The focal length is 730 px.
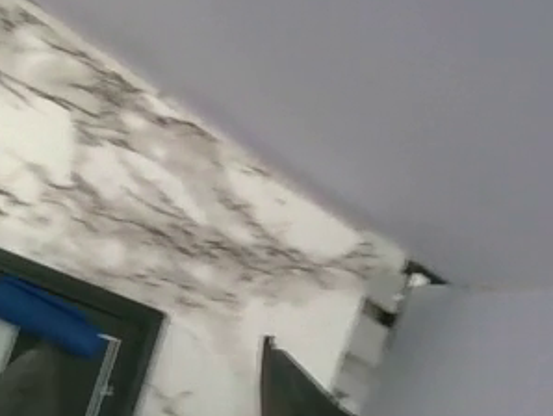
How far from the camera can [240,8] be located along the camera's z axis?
9.51 inches

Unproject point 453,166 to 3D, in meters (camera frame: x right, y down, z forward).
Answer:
(0.065, -0.015, 0.282)

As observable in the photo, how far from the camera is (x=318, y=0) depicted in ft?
0.736

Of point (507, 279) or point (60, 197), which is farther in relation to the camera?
point (507, 279)

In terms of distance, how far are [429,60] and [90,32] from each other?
129 mm

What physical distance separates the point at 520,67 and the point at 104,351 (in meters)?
0.159

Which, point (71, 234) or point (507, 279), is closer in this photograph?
point (71, 234)

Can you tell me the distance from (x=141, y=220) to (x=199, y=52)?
6.7cm

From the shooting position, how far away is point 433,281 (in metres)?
0.383

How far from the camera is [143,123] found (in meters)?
0.290

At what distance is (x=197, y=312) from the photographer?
0.963ft

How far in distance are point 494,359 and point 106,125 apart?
0.664ft

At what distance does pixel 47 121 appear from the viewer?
0.877 feet

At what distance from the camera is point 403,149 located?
28.3 centimetres

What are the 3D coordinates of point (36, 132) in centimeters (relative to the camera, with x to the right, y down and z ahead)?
(-8.9, -2.8, 26.5)

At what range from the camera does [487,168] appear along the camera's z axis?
0.274m

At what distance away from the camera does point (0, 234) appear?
0.252 meters

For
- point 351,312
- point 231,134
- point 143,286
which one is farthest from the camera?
point 351,312

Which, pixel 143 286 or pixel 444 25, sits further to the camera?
pixel 143 286

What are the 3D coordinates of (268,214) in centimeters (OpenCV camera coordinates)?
(-0.4, 0.3, 31.9)

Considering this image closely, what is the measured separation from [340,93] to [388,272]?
0.406 feet

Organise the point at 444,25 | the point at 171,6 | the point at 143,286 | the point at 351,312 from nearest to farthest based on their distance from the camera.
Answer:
the point at 444,25 < the point at 171,6 < the point at 143,286 < the point at 351,312

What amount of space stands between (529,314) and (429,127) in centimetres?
12.3
